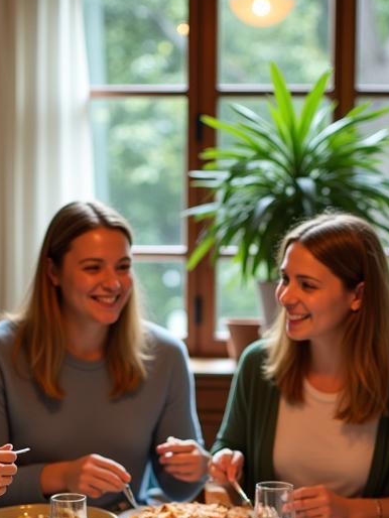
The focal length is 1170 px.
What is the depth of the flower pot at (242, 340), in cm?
430.5
